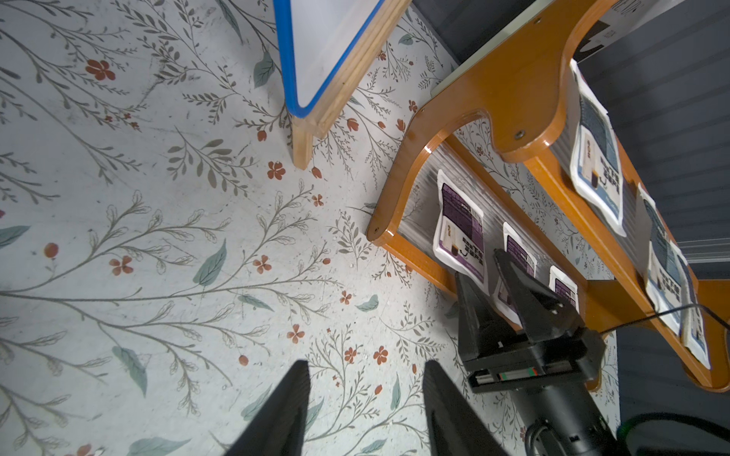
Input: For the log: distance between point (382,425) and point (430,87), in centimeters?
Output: ~40.1 centimeters
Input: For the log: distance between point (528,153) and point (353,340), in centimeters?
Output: ~20.4 centimeters
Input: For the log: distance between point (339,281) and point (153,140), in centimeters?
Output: ~18.1 centimeters
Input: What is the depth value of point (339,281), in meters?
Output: ~0.249 meters
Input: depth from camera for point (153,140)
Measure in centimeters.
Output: ~18.8 centimeters
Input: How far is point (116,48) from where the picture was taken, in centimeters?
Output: ~18.5 centimeters
